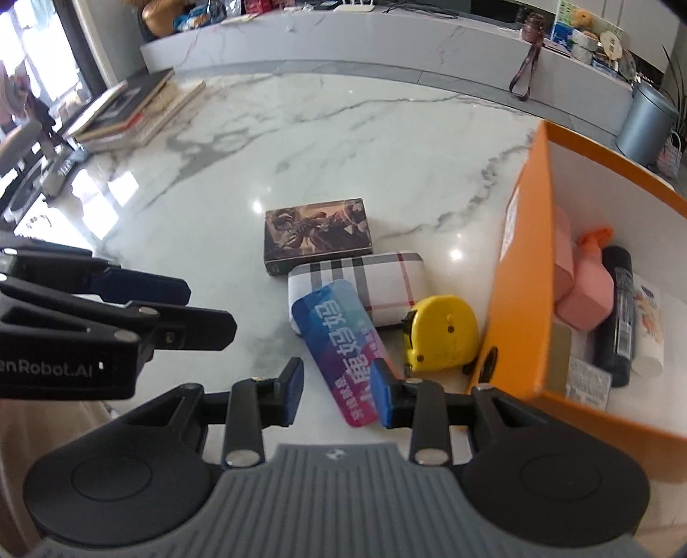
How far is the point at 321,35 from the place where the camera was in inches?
53.18

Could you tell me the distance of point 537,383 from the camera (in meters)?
0.100

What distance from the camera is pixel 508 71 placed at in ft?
3.830

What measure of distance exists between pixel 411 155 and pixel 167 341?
1.090 feet

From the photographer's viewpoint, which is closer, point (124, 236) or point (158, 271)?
point (158, 271)

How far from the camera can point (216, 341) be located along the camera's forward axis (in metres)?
0.130

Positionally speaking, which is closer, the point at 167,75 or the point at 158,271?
the point at 158,271

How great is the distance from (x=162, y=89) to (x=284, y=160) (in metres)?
0.384

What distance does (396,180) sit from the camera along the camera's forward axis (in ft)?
1.069

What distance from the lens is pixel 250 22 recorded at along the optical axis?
4.425 ft

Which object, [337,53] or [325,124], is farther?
[337,53]

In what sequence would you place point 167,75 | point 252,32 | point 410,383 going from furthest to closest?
1. point 252,32
2. point 167,75
3. point 410,383

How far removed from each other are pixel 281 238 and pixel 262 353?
0.095 meters

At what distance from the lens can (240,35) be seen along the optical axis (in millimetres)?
1441

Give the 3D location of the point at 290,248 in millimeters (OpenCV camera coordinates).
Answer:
(-39, -33, 258)

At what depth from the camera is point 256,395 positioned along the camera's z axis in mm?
88

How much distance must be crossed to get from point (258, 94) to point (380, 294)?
441 mm

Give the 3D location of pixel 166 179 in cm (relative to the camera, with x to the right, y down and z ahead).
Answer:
(-22.9, -14.6, 36.6)

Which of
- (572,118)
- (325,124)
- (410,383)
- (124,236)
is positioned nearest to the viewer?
(410,383)

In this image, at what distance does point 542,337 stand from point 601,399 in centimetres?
11.3

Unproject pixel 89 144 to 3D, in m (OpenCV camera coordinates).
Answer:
(-0.463, -0.268, 0.416)

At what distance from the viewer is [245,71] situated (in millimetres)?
1526

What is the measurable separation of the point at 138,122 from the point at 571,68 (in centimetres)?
177.0
